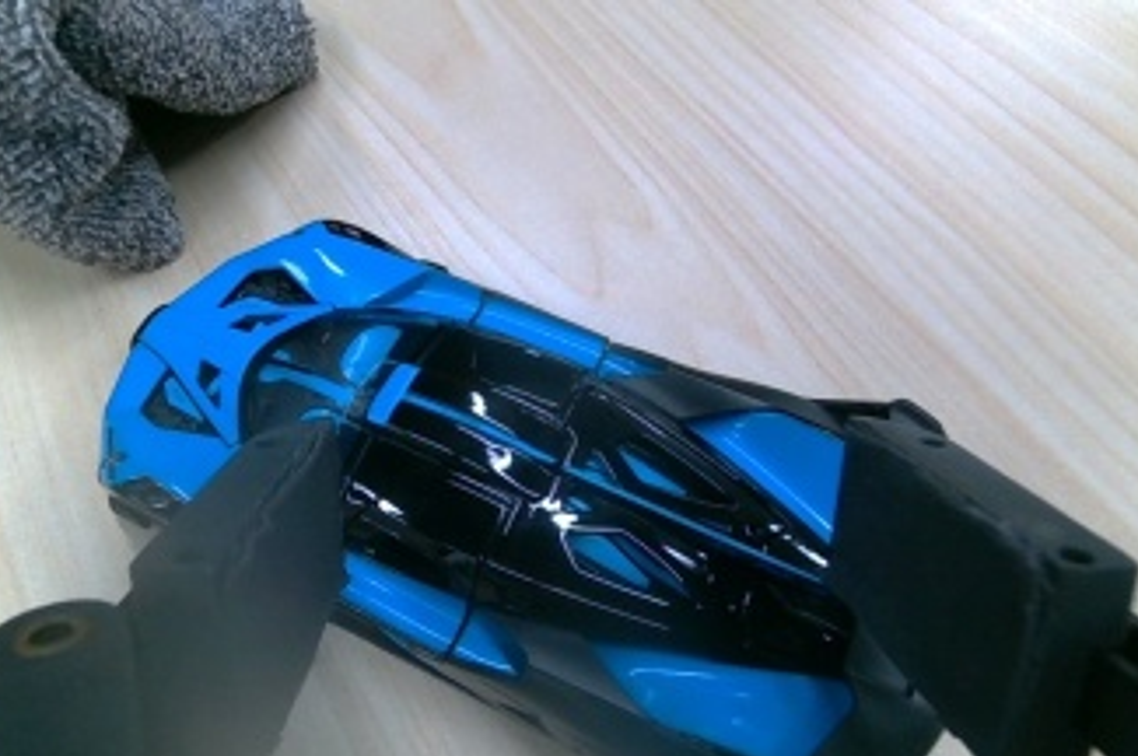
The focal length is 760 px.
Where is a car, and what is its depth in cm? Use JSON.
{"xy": [590, 484], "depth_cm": 11.5}
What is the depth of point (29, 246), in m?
0.182
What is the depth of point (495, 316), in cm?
14.0
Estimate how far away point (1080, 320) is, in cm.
16.5
